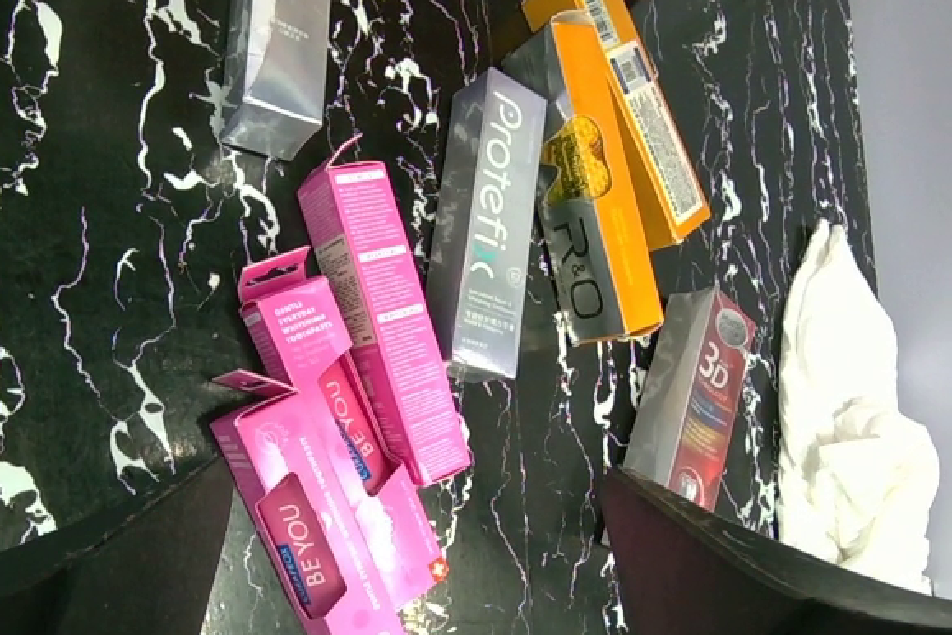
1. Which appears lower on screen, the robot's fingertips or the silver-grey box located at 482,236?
The robot's fingertips.
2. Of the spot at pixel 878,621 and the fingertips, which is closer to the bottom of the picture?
The spot at pixel 878,621.
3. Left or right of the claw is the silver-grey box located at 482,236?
Right.
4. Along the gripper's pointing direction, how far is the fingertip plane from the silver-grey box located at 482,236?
20.7 cm.
